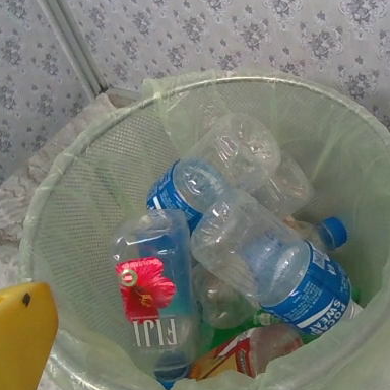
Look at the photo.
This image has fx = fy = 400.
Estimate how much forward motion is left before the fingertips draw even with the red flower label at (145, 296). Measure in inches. 5.8 inches
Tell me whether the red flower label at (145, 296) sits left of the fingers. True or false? True
